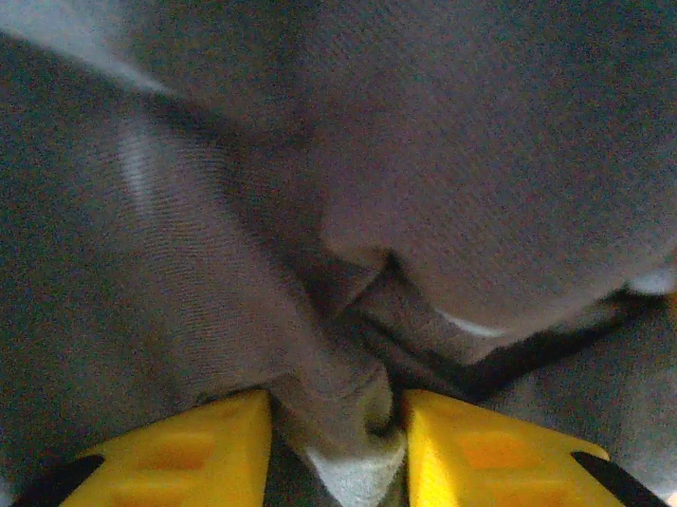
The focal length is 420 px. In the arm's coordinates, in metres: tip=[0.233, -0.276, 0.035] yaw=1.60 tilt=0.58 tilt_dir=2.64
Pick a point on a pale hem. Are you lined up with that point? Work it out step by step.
Pale hem: at (354, 465)
Spot straight below the gripper: (336, 411)
Offset right in the picture ≈ 0.000 m
Offset up in the picture ≈ -0.006 m
Picture right, in the arm's axes = (cos(yaw), sin(yaw)) = (cos(1.60), sin(1.60)) = (-0.029, 1.000)
Picture up, in the arm's axes = (-sin(yaw), cos(yaw)) = (-1.000, -0.029)
Move = offset right * picture right + offset up * picture up = 0.000 * (-0.029, 1.000) + (-0.006) * (-1.000, -0.029) = (0.006, 0.000) m
Target = tip + move = (0.233, -0.276) + (0.006, 0.000) = (0.239, -0.276) m
Length of the move = sqrt(0.006^2 + 0.000^2) = 0.006 m
Lined up (within 0.02 m)? 0.006 < 0.02, so yes
